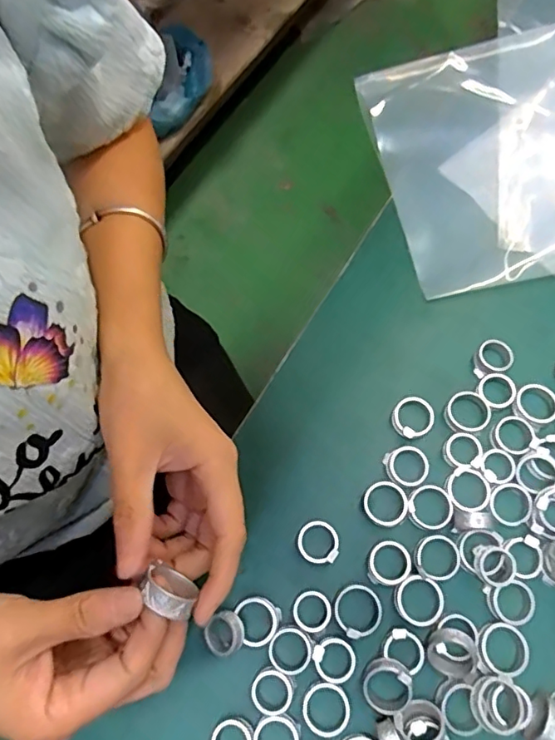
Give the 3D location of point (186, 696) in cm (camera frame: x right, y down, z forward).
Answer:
(-5.2, 18.7, 30.7)

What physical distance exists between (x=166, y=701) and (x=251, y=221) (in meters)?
1.210

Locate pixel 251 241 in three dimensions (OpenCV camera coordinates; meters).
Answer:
(-0.066, -0.323, 1.346)

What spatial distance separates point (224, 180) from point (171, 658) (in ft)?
4.502

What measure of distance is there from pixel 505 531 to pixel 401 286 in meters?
0.178

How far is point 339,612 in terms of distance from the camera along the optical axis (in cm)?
31.2

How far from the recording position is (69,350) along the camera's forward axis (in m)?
0.234

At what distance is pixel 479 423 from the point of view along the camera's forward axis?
34.8 cm

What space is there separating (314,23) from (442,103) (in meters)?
1.259

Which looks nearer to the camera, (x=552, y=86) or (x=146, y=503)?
(x=146, y=503)

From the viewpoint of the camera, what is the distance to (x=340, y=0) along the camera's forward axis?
144.8cm

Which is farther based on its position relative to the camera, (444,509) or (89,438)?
(444,509)

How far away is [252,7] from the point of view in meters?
1.215

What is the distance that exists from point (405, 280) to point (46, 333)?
26.0 centimetres

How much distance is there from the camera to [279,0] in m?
1.219

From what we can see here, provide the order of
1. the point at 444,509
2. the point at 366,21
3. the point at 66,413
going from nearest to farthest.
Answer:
the point at 66,413
the point at 444,509
the point at 366,21

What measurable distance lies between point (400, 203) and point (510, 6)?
9.08 inches

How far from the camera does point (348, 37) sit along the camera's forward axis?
1.446m

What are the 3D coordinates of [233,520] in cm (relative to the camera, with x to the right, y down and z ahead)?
(-2.1, 7.1, 25.0)

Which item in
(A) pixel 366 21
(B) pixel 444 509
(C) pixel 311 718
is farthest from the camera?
(A) pixel 366 21

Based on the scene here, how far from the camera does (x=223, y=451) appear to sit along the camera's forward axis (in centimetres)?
25.9

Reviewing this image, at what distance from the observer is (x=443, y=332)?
37.6cm

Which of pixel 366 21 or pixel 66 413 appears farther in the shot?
pixel 366 21
